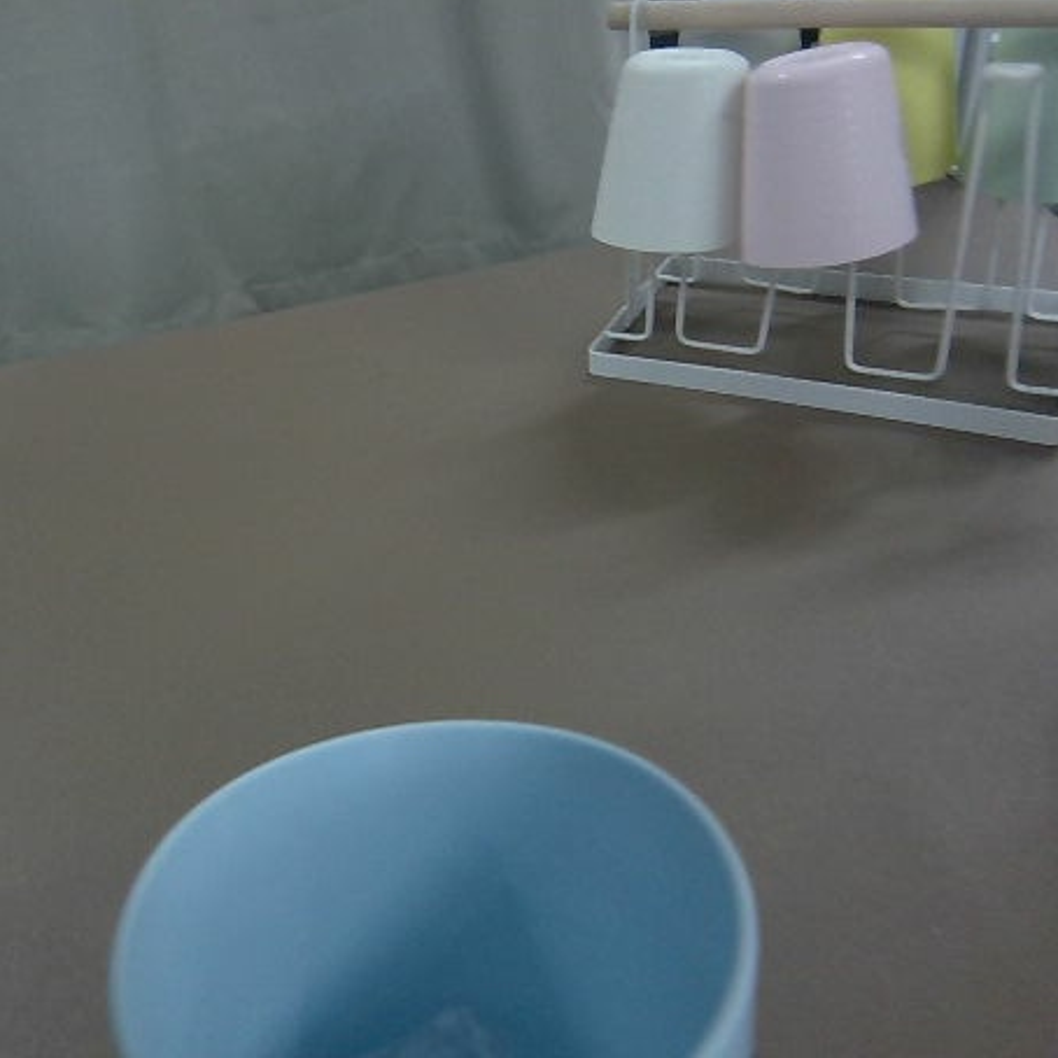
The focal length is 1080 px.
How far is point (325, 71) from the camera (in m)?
1.193
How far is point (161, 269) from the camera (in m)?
1.276
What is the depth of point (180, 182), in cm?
123.0
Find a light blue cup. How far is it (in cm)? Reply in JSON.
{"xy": [511, 877], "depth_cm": 21.1}
